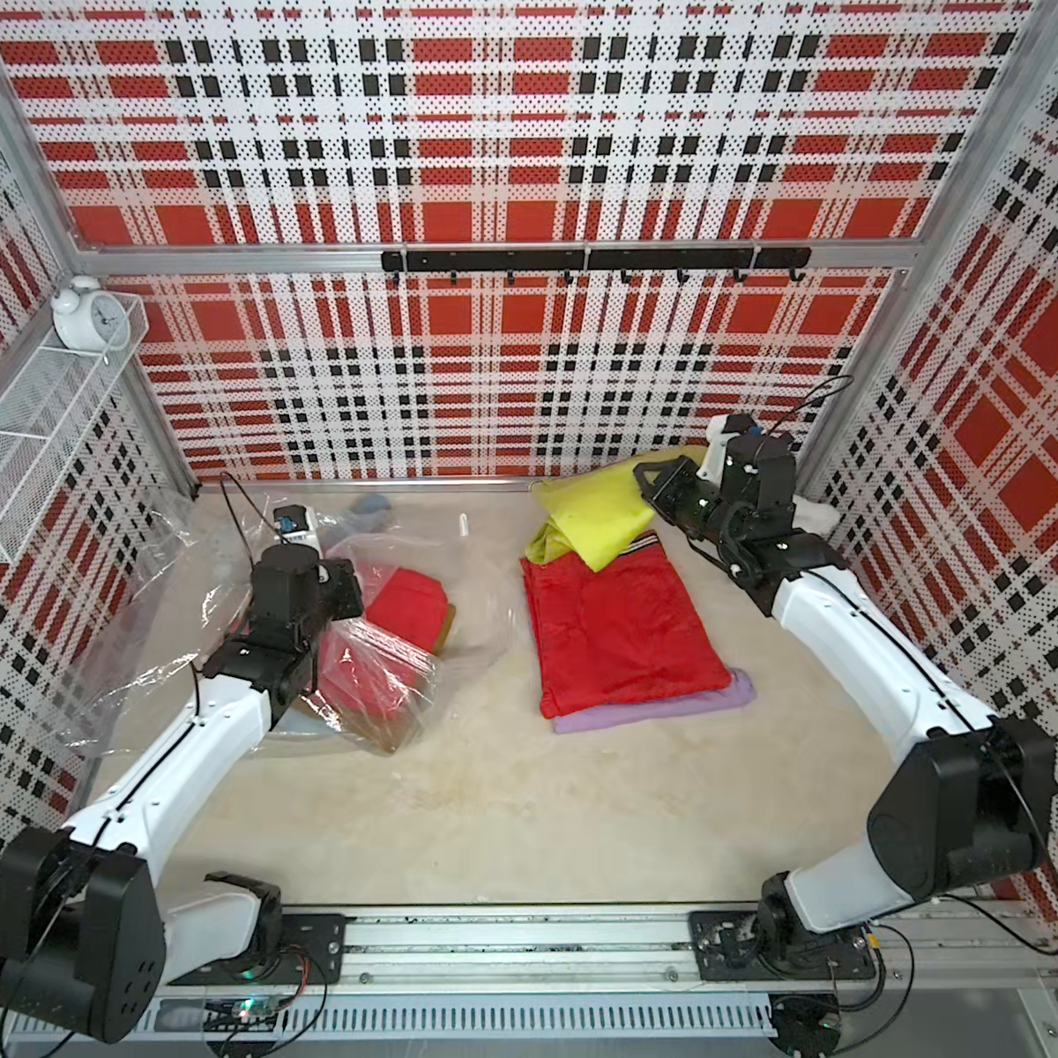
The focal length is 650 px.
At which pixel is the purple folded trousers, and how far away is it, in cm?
(589, 720), 90.9 cm
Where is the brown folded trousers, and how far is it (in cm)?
(387, 734), 83.0 cm
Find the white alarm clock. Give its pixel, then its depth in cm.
(92, 318), 81.4 cm
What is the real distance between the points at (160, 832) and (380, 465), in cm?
90.3
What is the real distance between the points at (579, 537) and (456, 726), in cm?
33.5
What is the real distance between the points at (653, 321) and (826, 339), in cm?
28.9
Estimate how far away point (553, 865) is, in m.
0.809
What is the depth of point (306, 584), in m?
0.639
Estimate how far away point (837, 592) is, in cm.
55.7
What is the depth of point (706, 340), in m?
1.059
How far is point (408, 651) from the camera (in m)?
0.820
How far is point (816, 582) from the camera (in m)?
0.569
